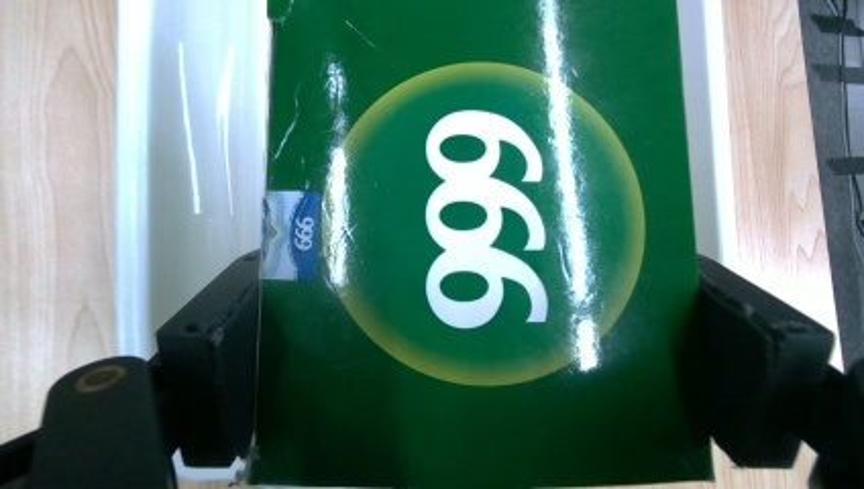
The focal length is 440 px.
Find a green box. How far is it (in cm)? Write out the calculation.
Location: (477, 269)
Endpoints: (265, 243), (693, 243)
Size in pixels = 693 - 265 = 428 px
Physical size ~ 7.5 cm
Distance = focal length * physical size / size in pixels = 440 * 7.5 / 428 = 7.7 cm
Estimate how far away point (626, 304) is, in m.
0.08
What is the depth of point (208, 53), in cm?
23.3
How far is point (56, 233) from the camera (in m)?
0.21
